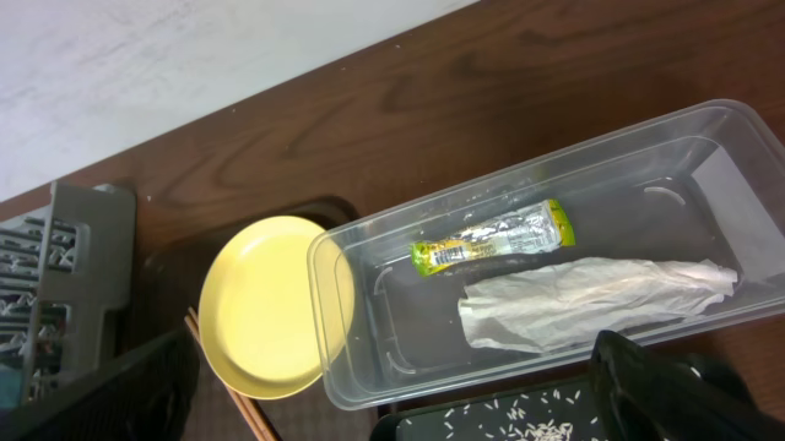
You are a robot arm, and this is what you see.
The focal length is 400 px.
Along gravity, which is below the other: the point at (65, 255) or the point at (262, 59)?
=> point at (262, 59)
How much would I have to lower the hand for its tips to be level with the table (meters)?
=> 0.281
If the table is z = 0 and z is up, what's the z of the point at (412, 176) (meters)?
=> 0.000
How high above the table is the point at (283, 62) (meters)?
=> 0.029
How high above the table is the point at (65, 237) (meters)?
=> 0.080
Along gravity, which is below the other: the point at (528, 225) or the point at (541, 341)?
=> point at (541, 341)
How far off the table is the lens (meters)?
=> 0.377
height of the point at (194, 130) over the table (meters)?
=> 0.000
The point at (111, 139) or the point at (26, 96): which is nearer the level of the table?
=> point at (111, 139)
